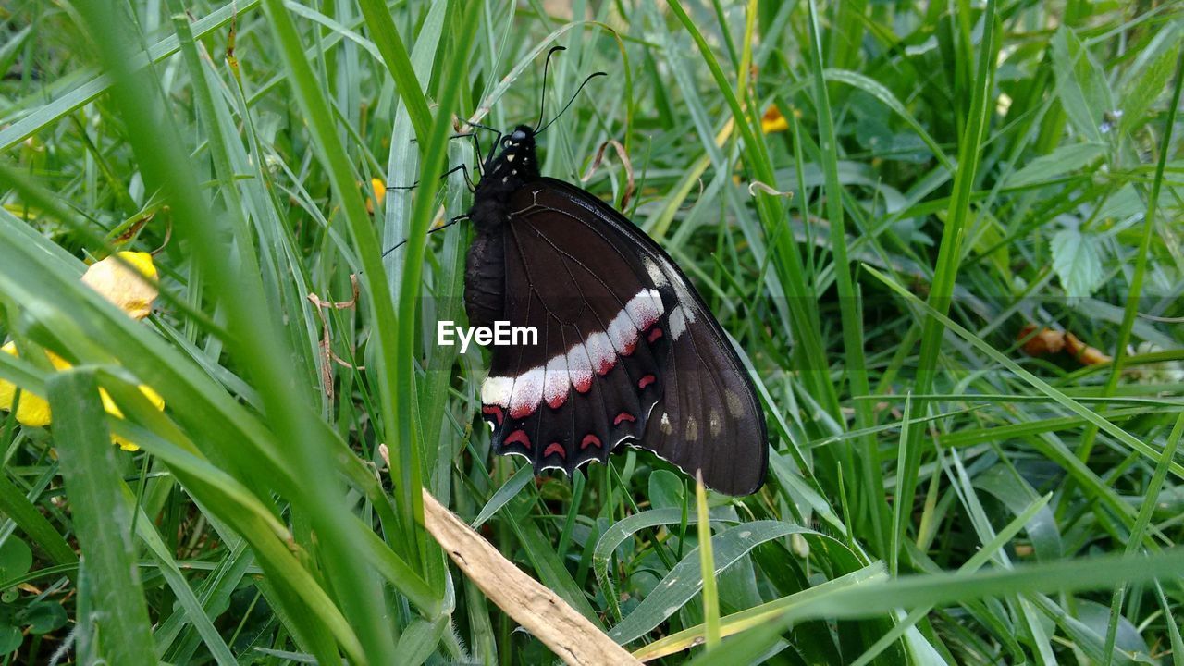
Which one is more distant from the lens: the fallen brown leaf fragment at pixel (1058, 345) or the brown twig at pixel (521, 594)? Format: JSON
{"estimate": "fallen brown leaf fragment"}
